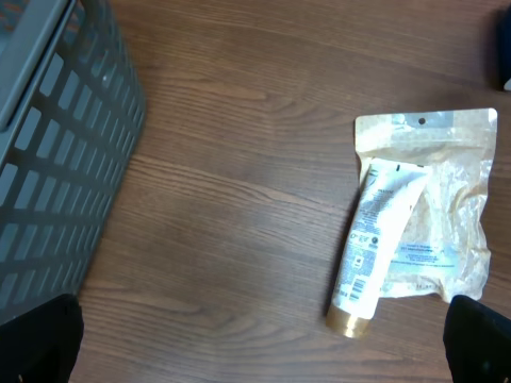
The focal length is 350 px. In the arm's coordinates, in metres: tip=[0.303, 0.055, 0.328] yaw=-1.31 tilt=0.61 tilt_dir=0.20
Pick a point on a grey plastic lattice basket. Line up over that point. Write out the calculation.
Grey plastic lattice basket: pixel (31, 94)
Going straight down, the gripper lands at: (245, 261)
Offset right in the image: about -0.123 m
Offset up in the image: about 0.100 m
Image right, in the arm's axes = (cos(yaw), sin(yaw)) = (cos(-1.31), sin(-1.31)) = (0.258, -0.966)
Image up, in the arm's axes = (-sin(yaw), cos(yaw)) = (0.966, 0.258)
Move = offset right * image right + offset up * image up = -0.123 * (0.258, -0.966) + 0.100 * (0.966, 0.258) = (0.065, 0.145) m
Target = tip + move = (0.303, 0.055) + (0.065, 0.145) = (0.368, 0.200) m
Distance to move = sqrt(0.065^2 + 0.145^2) = 0.159 m
Lined up already (within 0.02 m)? 0.159 >= 0.02, so no
